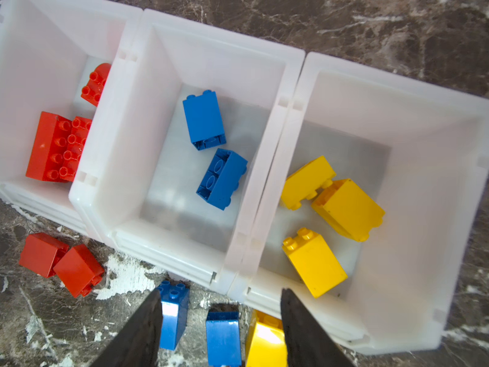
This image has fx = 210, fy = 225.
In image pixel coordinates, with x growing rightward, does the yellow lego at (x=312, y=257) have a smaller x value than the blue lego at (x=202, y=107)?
No
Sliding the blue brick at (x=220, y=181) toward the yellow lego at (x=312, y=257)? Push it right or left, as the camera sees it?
Right
